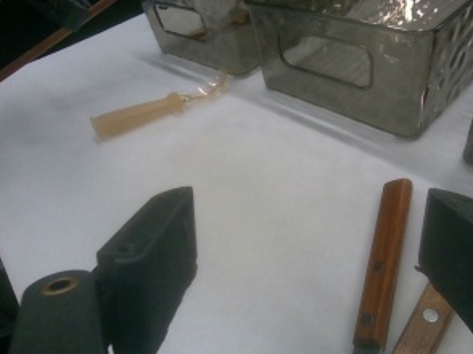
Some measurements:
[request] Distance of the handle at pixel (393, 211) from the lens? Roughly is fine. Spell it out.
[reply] nineteen centimetres
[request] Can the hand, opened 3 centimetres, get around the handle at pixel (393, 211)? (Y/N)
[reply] Y
